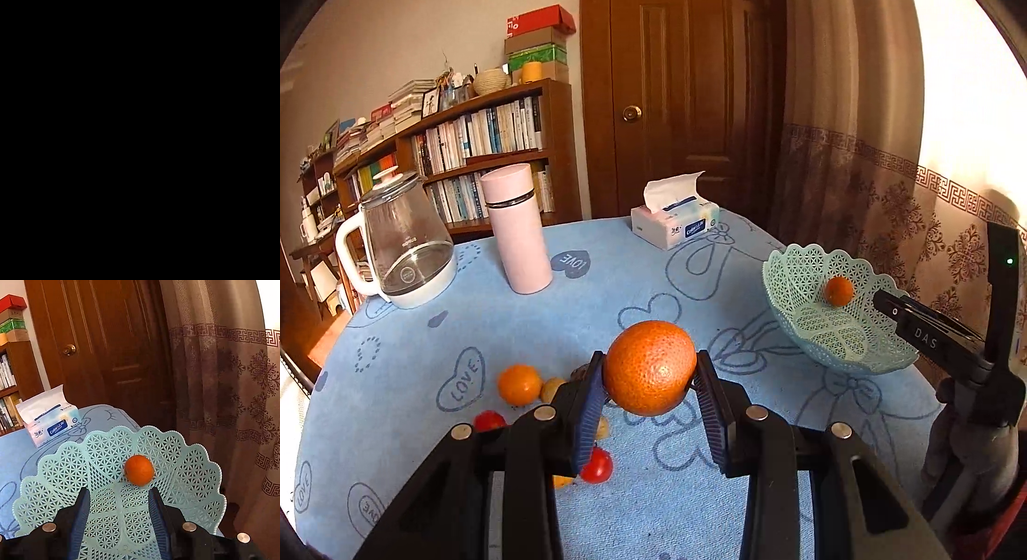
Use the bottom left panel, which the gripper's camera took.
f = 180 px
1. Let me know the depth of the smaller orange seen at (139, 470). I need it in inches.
8.6 in.
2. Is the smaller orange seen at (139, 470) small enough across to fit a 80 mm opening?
Yes.
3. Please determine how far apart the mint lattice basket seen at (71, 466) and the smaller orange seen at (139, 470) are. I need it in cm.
8.9 cm.
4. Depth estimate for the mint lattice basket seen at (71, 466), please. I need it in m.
0.238 m.
